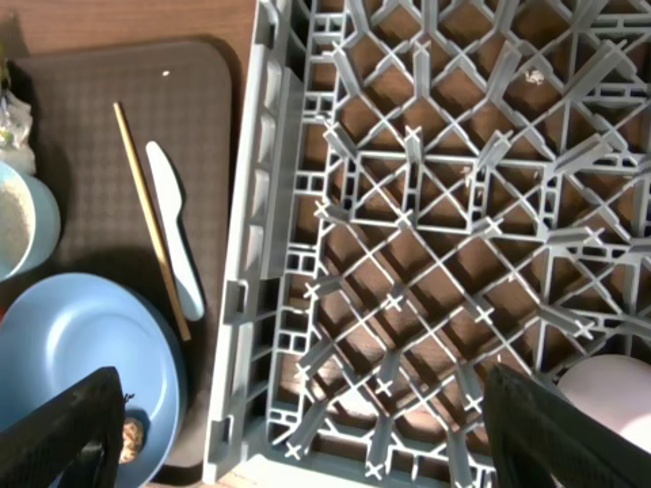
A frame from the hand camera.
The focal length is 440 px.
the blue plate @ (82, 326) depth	43.1 centimeters.
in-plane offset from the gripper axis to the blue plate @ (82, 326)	22.4 centimeters to the left / 18.3 centimeters down.
